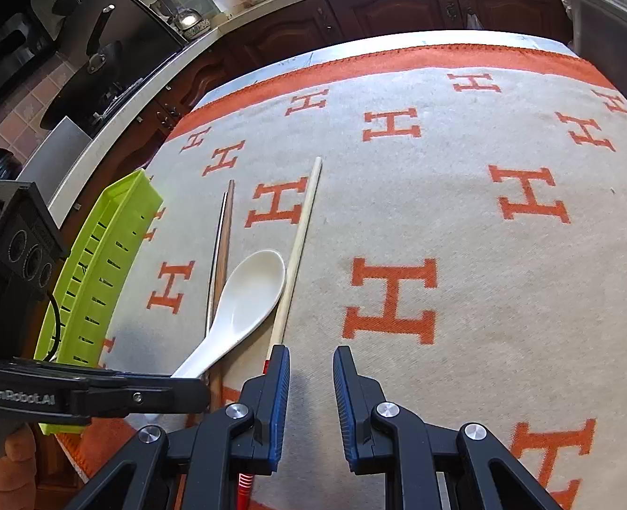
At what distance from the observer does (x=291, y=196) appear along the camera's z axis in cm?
21.0

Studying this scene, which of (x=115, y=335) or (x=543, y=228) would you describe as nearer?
(x=543, y=228)

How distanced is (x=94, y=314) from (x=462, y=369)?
0.302 meters

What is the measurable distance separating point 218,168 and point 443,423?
0.288 m

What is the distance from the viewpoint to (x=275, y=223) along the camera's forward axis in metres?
0.201

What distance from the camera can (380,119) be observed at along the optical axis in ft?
0.725

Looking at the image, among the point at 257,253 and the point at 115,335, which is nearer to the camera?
the point at 257,253

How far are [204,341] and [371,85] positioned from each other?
28.1 cm

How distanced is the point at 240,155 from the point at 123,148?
383mm

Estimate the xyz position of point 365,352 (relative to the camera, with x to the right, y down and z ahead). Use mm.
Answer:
(25, 46, 132)

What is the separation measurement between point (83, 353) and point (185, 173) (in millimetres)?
231

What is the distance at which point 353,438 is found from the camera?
2.70 inches

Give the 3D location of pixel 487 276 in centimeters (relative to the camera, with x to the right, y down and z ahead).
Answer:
(8.7, 0.9, 12.6)

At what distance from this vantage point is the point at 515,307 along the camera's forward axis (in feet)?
0.368

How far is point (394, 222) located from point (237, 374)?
0.126m

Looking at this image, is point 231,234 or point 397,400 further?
point 231,234

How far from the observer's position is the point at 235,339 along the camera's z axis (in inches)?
6.13

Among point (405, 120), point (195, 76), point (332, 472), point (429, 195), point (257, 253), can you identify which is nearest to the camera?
point (332, 472)

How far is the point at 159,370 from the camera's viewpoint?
17.6cm

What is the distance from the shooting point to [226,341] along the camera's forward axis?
0.514ft

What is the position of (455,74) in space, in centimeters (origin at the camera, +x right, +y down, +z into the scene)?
(14.4, -18.9, 22.7)

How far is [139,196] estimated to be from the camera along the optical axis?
0.271 metres

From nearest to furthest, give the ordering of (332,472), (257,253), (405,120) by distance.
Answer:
(332,472) < (257,253) < (405,120)
